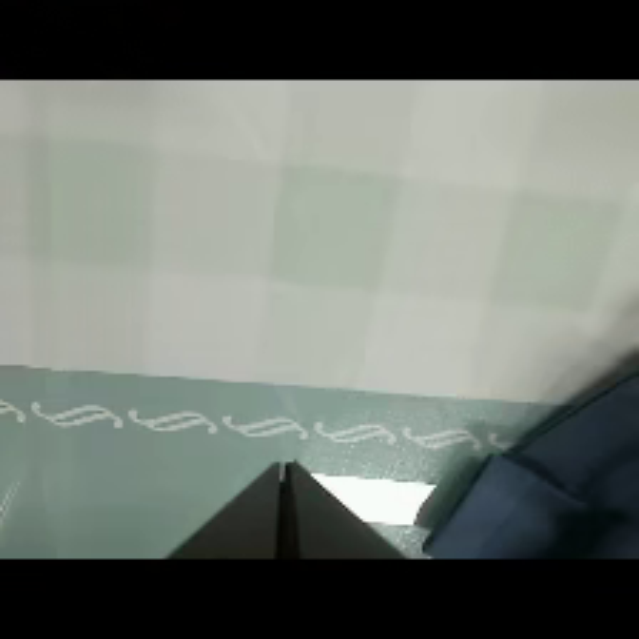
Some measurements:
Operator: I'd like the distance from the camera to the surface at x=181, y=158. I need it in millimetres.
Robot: Approximately 215 millimetres
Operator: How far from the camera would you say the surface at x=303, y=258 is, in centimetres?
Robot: Approximately 23.5 centimetres
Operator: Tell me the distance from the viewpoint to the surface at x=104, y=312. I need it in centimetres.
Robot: Approximately 23.7 centimetres
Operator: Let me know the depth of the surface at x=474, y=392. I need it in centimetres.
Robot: Approximately 26.8 centimetres
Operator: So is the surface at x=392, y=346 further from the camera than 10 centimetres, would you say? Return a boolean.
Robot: True
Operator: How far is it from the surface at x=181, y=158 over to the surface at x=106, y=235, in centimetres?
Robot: Approximately 3.7 centimetres
